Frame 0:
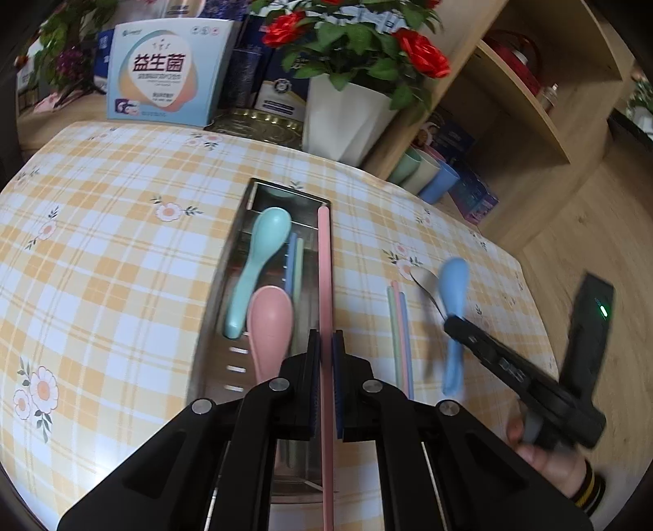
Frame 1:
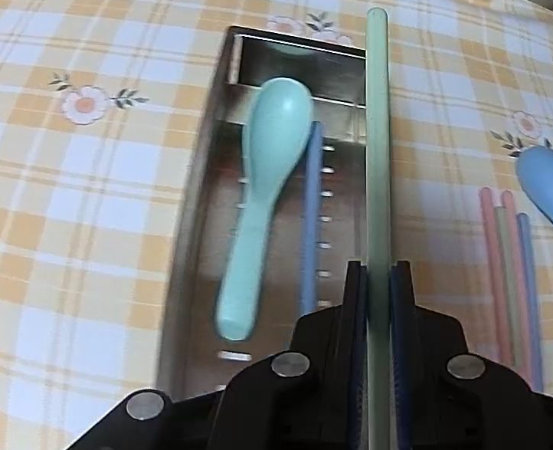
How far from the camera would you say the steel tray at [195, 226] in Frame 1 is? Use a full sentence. The steel tray at [195, 226] in Frame 1 lies at roughly 0.208m from the camera.
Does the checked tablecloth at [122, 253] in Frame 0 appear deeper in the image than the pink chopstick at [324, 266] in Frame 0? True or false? True
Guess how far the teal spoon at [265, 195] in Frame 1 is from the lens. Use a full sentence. The teal spoon at [265, 195] in Frame 1 lies at roughly 0.235m from the camera.
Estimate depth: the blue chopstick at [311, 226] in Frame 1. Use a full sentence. The blue chopstick at [311, 226] in Frame 1 appears at a camera distance of 0.245m.
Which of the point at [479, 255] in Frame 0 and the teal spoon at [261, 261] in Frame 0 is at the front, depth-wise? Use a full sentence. Comparing the point at [479, 255] in Frame 0 with the teal spoon at [261, 261] in Frame 0, the nearer to the camera is the teal spoon at [261, 261] in Frame 0.
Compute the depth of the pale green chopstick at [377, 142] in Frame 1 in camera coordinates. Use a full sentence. The estimated depth of the pale green chopstick at [377, 142] in Frame 1 from the camera is 0.137m.
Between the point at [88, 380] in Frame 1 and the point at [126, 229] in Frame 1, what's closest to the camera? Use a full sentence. Comparing the point at [88, 380] in Frame 1 with the point at [126, 229] in Frame 1, the nearer to the camera is the point at [88, 380] in Frame 1.
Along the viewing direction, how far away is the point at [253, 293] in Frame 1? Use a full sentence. The depth of the point at [253, 293] in Frame 1 is 0.213m.
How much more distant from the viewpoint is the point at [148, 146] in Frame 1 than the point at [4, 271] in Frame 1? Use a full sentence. From the viewpoint, the point at [148, 146] in Frame 1 is farther than the point at [4, 271] in Frame 1 by approximately 0.047m.
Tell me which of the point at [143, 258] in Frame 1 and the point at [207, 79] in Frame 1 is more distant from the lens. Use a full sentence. Of the two, the point at [143, 258] in Frame 1 and the point at [207, 79] in Frame 1, the farther is the point at [207, 79] in Frame 1.
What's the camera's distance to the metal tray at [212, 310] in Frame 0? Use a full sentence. From the lens, the metal tray at [212, 310] in Frame 0 is about 0.158m away.
